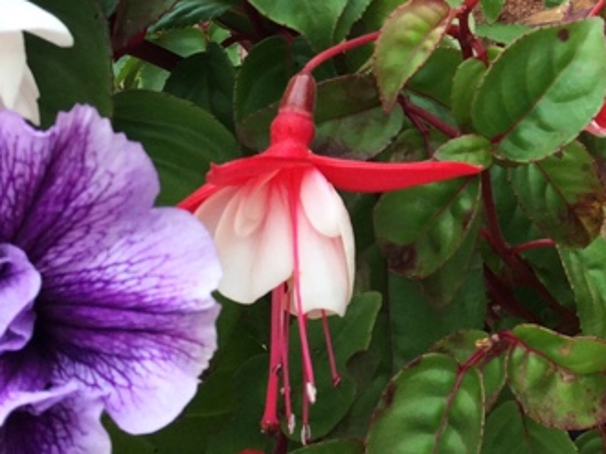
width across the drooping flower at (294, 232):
6 cm.
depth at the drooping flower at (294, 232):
46 cm.
